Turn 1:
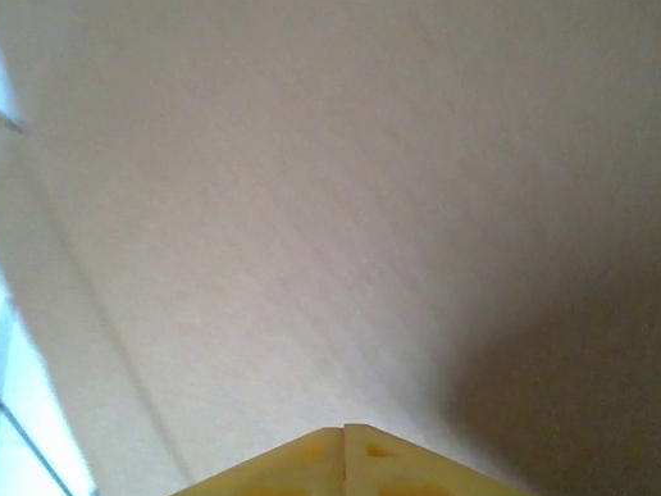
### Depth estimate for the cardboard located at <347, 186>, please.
~12.9 cm

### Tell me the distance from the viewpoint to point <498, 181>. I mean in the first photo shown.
~10.6 cm

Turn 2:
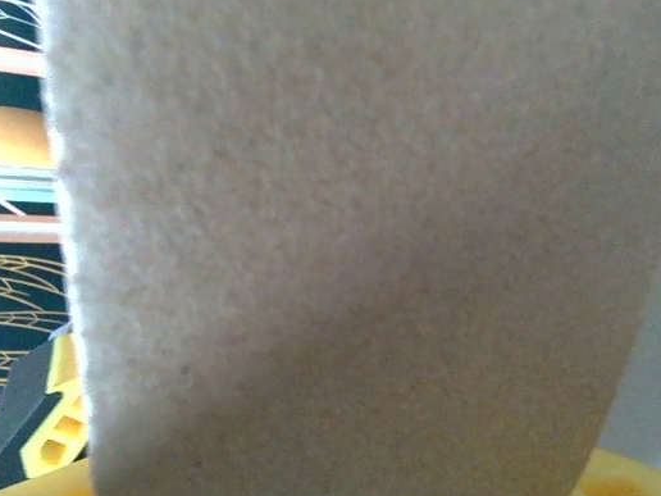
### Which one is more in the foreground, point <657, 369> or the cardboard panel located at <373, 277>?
the cardboard panel located at <373, 277>

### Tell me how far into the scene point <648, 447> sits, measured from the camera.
~10.1 cm

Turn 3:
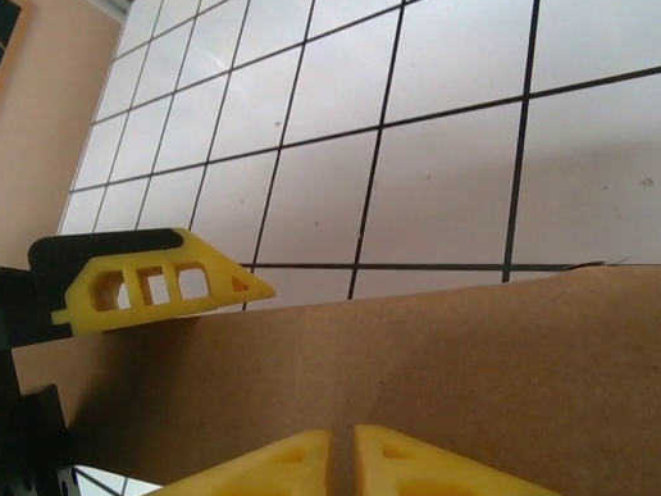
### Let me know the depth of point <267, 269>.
~38.1 cm

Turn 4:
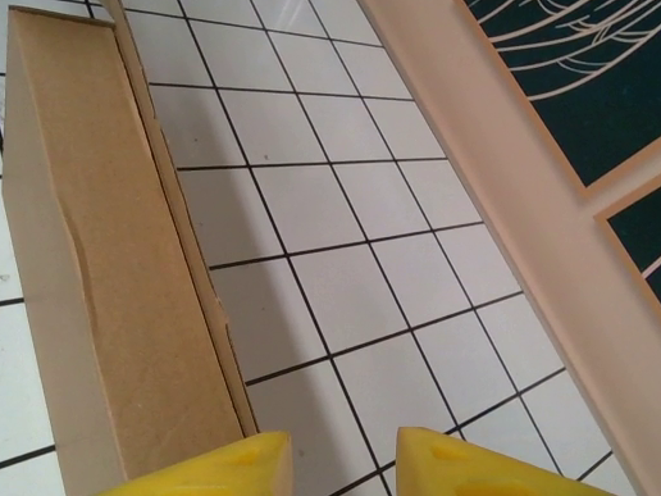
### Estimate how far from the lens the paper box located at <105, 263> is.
~20.7 cm

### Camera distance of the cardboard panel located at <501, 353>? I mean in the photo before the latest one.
~8.6 cm

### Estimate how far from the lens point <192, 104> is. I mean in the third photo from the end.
~4.2 cm

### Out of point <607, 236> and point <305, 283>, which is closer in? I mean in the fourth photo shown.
point <305, 283>

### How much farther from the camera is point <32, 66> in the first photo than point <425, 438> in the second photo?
17.5 cm

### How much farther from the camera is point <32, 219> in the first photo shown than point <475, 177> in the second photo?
18.6 cm

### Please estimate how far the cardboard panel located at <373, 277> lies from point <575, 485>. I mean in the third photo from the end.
~3.9 cm

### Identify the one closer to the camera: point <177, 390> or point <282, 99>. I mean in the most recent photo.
point <177, 390>

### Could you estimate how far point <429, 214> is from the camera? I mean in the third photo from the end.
~4.7 cm

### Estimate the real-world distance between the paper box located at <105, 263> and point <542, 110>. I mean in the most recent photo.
~55.8 cm

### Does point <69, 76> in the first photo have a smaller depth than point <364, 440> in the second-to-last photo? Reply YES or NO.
NO

